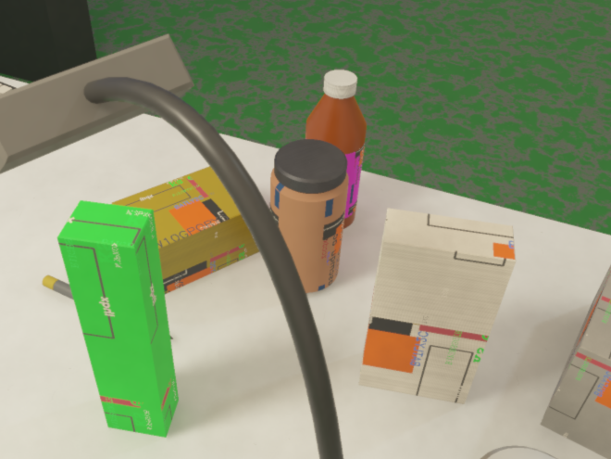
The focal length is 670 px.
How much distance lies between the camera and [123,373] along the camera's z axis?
46.5 cm

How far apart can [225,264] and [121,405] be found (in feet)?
0.647

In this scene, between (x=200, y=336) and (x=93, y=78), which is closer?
(x=93, y=78)

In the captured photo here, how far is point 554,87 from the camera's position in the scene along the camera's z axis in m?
2.382

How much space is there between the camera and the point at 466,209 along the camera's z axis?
74.4cm

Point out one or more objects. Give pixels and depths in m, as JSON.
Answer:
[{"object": "jar", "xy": [311, 207], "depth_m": 0.560}, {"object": "box", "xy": [194, 227], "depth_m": 0.608}]

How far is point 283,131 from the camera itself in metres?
2.107

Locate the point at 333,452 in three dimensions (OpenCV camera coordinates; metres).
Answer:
(0.010, 0.083, 0.250)

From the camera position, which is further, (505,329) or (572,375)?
(505,329)

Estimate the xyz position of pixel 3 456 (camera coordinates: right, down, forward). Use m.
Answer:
(-0.230, 0.173, 0.495)

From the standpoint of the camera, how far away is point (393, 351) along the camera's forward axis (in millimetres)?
527

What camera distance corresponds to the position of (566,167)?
2.028 metres

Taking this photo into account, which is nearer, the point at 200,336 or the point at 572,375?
the point at 572,375

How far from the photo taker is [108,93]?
247mm

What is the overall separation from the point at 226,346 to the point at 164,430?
0.101 metres

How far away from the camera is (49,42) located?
6.966ft

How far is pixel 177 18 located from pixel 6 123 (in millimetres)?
2609

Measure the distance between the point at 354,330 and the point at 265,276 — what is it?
104 millimetres
